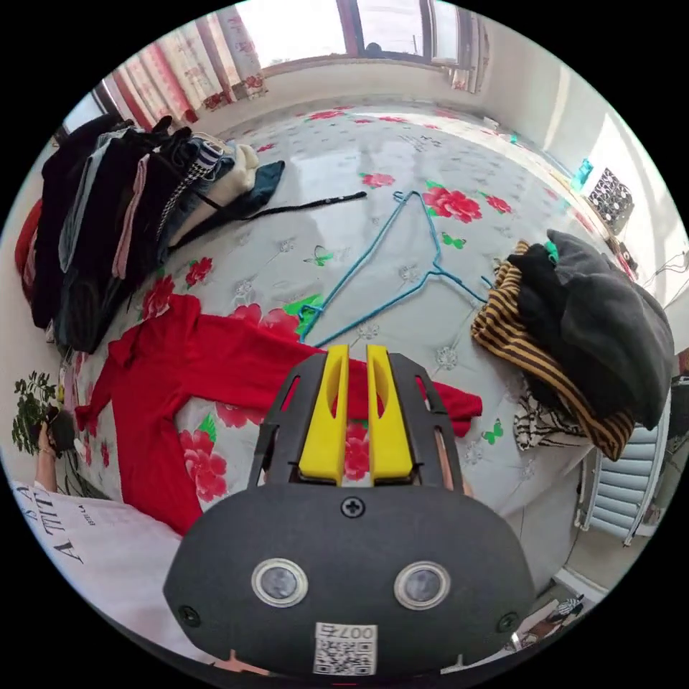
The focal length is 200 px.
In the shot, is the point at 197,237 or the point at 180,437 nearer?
the point at 180,437

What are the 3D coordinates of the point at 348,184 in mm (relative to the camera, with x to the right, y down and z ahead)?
(7, -384, 371)

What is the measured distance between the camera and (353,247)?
318mm

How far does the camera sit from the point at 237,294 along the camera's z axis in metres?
0.32

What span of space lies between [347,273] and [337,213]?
16.1 cm

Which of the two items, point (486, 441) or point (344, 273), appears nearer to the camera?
point (486, 441)

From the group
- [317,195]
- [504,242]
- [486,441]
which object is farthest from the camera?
[317,195]

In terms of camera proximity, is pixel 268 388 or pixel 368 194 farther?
pixel 368 194

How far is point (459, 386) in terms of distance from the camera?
0.25 m

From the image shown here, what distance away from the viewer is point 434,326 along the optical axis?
0.27 m

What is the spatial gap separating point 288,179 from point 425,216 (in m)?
0.37

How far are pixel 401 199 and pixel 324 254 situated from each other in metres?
0.21

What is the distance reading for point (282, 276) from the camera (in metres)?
0.32

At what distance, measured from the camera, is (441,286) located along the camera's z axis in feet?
0.93

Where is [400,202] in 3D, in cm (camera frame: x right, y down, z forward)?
(11.4, -30.9, 34.0)

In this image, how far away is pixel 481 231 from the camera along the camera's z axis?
1.009ft

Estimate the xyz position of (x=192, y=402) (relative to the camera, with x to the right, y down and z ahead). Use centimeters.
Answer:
(-26.4, 8.7, 28.3)

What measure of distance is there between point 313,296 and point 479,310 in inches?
10.23

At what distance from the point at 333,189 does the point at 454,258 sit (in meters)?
0.31

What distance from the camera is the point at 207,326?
312mm

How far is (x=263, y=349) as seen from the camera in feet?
0.93

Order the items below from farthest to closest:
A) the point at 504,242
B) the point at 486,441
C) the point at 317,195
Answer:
the point at 317,195 → the point at 504,242 → the point at 486,441

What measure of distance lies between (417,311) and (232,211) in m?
0.46
